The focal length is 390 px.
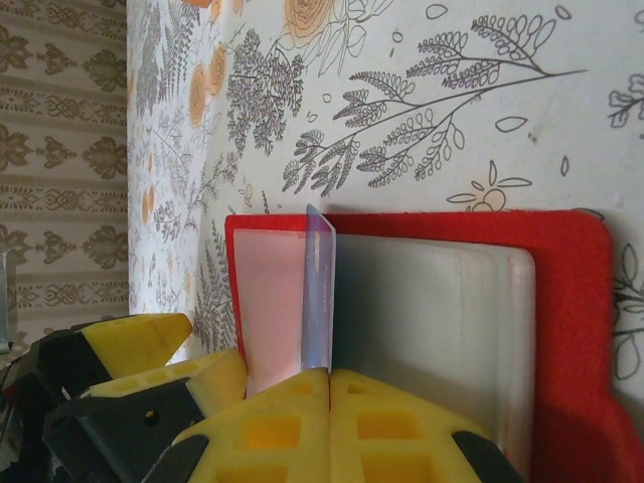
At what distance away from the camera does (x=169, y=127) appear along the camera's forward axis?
0.335 meters

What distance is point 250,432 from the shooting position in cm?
7.0

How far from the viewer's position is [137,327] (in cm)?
25.0

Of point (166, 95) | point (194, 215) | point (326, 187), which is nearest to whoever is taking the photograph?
point (326, 187)

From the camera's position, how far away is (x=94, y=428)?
131mm

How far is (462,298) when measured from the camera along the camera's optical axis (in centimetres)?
8.0

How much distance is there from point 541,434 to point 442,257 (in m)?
0.037

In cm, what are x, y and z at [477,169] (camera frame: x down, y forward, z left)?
(-1.6, 8.5, -3.3)

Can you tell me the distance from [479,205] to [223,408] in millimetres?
130

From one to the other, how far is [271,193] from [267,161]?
1.5 cm

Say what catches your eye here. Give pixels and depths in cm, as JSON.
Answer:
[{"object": "open card holder", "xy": [574, 302], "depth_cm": 6.6}]

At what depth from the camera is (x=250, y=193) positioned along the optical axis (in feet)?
0.619

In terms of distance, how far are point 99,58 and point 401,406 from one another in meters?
0.738

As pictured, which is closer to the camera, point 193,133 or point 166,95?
point 193,133

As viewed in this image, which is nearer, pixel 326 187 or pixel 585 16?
pixel 585 16

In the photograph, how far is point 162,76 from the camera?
0.358 meters

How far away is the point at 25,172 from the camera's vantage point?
0.561 meters

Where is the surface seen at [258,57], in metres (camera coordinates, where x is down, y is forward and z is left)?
(-0.085, 0.181, 0.031)
